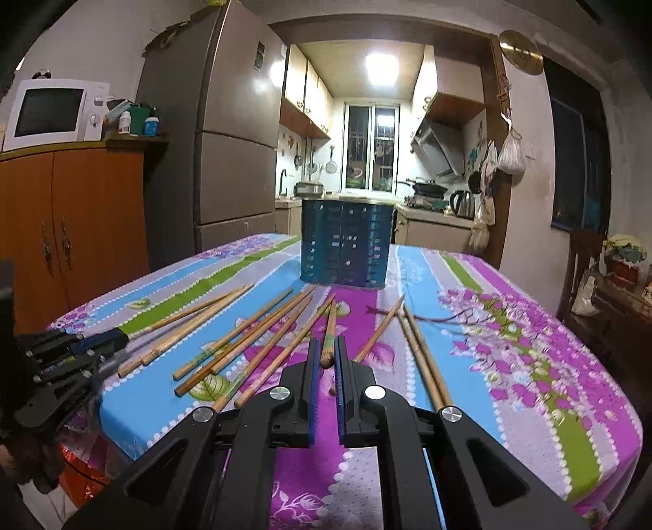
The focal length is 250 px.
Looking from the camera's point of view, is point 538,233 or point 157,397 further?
point 538,233

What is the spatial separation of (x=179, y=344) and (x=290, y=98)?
2.151 m

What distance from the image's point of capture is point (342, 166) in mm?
3336

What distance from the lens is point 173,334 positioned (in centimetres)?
24.3

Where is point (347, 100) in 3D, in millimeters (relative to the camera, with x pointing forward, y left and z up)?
(2972, -333, 2572)

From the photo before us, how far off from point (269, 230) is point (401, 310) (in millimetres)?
1071

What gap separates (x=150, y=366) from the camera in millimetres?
187

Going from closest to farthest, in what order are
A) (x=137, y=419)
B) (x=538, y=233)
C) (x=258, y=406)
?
(x=258, y=406) < (x=137, y=419) < (x=538, y=233)

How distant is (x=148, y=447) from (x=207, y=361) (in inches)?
4.32

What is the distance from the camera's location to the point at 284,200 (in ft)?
5.920

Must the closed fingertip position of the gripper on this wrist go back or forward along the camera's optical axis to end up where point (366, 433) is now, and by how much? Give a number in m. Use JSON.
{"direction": "back", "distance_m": 0.063}

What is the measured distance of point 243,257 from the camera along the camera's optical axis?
0.565m

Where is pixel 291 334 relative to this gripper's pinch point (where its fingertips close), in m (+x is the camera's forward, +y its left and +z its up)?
(0.142, 0.038, -0.026)

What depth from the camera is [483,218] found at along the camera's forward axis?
124.2cm

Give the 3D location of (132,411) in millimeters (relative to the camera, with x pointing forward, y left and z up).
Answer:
(132, 151, -104)

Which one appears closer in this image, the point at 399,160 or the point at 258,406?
the point at 258,406

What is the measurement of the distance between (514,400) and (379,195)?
3455 millimetres

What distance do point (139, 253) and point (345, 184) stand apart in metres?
3.140

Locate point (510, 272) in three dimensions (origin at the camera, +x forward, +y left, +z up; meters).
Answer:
(1.198, -1.108, 0.035)

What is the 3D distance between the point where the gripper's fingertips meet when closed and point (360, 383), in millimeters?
43

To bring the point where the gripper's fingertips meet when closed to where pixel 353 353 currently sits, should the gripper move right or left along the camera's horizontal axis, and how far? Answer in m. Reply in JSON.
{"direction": "right", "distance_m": 0.027}

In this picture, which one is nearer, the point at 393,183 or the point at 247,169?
the point at 247,169

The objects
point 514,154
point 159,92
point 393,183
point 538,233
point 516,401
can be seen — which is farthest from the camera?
point 393,183

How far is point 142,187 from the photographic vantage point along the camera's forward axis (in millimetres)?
742

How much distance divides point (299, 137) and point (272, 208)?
7.494ft

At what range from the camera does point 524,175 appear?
100.5cm

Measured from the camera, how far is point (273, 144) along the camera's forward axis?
115.4 centimetres
